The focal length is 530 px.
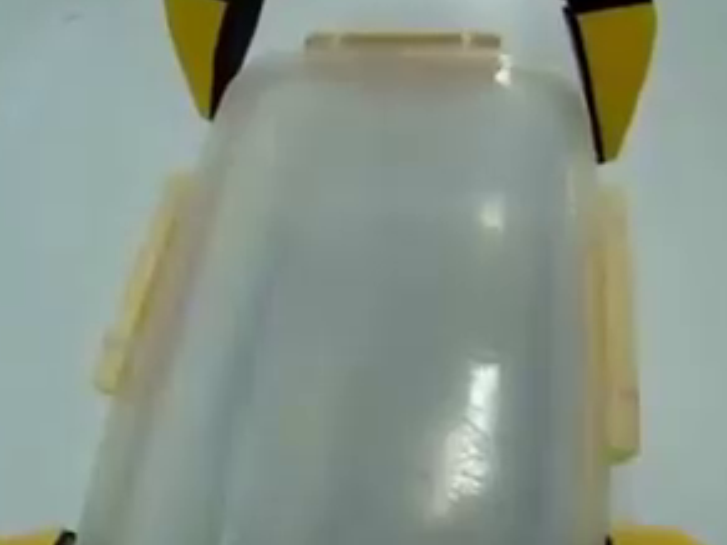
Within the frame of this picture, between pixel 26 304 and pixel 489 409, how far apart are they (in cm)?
20.7

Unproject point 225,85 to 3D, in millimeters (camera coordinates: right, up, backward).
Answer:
(-43, 59, -156)

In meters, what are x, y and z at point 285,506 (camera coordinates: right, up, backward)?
(-0.025, -0.075, -0.158)

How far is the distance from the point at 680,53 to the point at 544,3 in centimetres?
8.3

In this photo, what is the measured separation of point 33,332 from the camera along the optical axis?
0.203m

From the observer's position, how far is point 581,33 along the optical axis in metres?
0.114

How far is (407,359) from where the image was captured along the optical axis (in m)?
0.180

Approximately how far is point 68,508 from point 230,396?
0.079 meters

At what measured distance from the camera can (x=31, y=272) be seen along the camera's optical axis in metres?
0.221

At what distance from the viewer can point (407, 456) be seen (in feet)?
0.533

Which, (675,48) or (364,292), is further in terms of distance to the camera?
(675,48)

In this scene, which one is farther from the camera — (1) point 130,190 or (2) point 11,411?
(1) point 130,190

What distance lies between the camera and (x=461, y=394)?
0.562ft

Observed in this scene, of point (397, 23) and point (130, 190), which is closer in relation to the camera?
point (130, 190)

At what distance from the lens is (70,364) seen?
0.633 feet

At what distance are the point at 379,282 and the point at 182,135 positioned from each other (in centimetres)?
13.0

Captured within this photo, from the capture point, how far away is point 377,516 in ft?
0.504

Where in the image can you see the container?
[357, 399]
